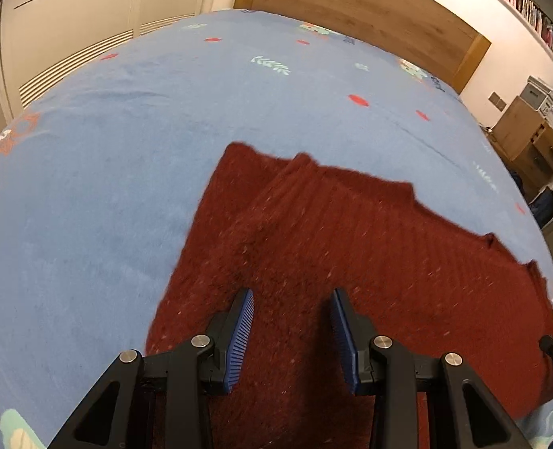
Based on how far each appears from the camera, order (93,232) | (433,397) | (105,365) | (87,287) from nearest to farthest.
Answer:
(433,397) < (105,365) < (87,287) < (93,232)

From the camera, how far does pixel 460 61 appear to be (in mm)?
956

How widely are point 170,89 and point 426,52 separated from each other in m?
1.54

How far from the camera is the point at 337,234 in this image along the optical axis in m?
0.18

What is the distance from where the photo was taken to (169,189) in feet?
0.67

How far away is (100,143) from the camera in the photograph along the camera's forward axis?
0.726 ft

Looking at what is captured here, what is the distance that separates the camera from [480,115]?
1.20 metres

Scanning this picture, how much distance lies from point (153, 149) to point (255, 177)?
0.399 ft

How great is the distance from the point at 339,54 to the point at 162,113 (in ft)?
2.24

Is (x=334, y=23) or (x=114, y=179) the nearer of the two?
(x=114, y=179)

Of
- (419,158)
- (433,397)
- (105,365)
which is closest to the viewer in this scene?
(433,397)

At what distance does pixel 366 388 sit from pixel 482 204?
470 mm

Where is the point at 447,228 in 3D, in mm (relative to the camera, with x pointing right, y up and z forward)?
(200, -4, 239)

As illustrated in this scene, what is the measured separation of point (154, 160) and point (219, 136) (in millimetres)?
79

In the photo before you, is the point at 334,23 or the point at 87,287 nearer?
the point at 87,287

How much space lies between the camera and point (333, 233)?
0.18 metres

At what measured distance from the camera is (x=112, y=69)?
0.34 metres

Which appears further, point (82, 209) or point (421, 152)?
point (421, 152)

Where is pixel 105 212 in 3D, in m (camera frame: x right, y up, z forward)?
(-0.149, 0.011, 0.177)

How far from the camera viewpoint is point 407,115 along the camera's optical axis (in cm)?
47.0

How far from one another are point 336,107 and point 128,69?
40.5 centimetres

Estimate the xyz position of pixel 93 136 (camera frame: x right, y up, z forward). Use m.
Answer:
(-0.226, 0.108, 0.226)

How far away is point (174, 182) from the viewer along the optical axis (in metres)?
0.21
